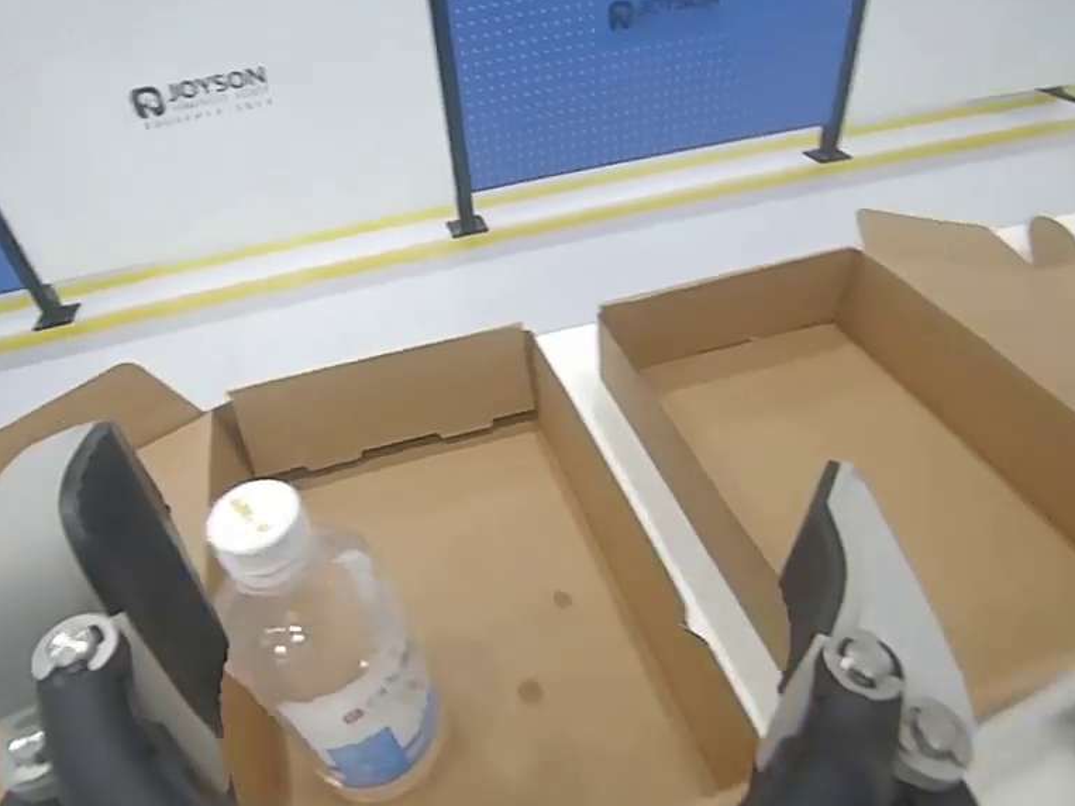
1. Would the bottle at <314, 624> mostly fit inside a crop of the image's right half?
no
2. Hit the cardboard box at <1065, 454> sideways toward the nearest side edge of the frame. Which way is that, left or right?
right
